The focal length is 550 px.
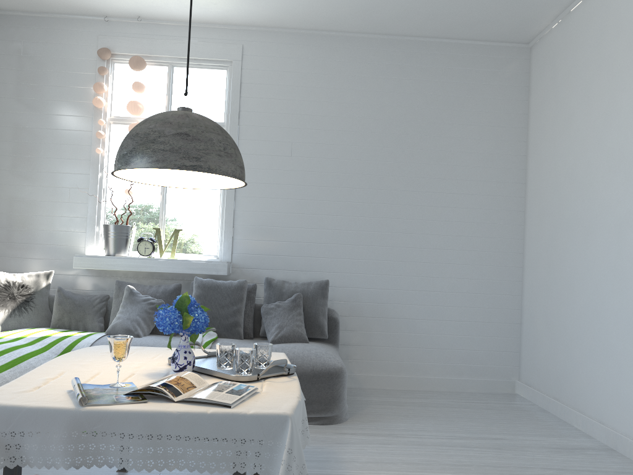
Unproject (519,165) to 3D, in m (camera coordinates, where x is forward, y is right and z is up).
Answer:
(5.80, 2.15, 0.87)

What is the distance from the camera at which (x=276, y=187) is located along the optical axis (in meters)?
5.69

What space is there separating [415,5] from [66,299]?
4224mm

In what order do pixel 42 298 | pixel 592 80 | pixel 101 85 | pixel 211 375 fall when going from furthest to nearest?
pixel 101 85 → pixel 42 298 → pixel 592 80 → pixel 211 375

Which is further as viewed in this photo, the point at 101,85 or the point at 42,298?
the point at 101,85

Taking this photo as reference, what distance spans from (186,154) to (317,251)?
3518 millimetres

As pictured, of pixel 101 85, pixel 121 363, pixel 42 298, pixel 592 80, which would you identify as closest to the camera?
pixel 121 363

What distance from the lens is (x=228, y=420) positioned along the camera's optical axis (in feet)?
6.05

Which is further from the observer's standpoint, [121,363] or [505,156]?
[505,156]

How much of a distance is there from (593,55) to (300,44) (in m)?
2.79

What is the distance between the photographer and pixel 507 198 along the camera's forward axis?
578 centimetres

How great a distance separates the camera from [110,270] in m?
5.59

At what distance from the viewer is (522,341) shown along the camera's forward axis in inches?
224

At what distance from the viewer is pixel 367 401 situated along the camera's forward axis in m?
5.04

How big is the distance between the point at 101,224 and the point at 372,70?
324 centimetres

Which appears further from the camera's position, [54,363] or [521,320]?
[521,320]

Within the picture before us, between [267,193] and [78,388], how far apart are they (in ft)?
12.8

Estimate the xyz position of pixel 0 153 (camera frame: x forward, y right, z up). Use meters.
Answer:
(5.58, -3.22, 0.95)

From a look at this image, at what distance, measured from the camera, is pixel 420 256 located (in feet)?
18.8

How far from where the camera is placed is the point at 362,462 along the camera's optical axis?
346cm

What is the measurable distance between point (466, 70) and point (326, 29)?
154cm

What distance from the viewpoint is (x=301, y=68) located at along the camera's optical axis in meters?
5.74

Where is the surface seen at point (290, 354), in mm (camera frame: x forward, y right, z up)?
(4432, -207, -862)
